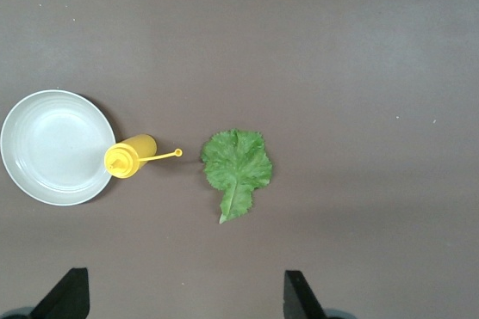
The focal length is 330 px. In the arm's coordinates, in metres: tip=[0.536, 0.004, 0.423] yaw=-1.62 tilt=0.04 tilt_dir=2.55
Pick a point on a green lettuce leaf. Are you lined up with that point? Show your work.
Green lettuce leaf: pixel (239, 168)
Spot straight below the gripper: (207, 156)
Offset right in the picture ≈ 0.054 m
Offset up in the picture ≈ -0.020 m
Picture right, in the arm's axes = (cos(yaw), sin(yaw)) = (cos(-1.62), sin(-1.62)) = (-0.049, -0.999)
Picture up, in the arm's axes = (-sin(yaw), cos(yaw)) = (0.999, -0.049)
Move = offset right · picture right + offset up · picture up = 0.054 · (-0.049, -0.999) + (-0.020) · (0.999, -0.049) = (-0.023, -0.053) m
New position = tip + move = (0.536, 0.004) + (-0.023, -0.053) = (0.513, -0.049) m
Length of the move = √((-0.023)² + (-0.053)²) = 0.058 m
Lined up (within 0.02 m)? 0.058 ≥ 0.02, so no
